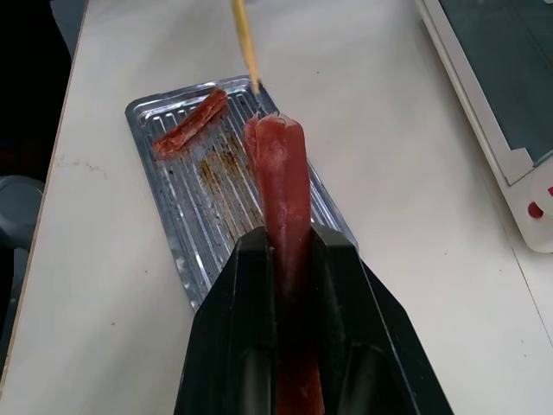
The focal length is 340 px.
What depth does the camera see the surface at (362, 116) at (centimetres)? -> Roughly 36.0 centimetres.
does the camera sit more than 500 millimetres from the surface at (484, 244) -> no
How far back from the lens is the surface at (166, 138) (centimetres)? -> Estimated at 30.4 centimetres.
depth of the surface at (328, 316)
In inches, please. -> That's 2.6 inches.
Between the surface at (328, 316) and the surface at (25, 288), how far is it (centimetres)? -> Around 27.2 centimetres, point to point.
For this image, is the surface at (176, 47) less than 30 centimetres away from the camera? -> no
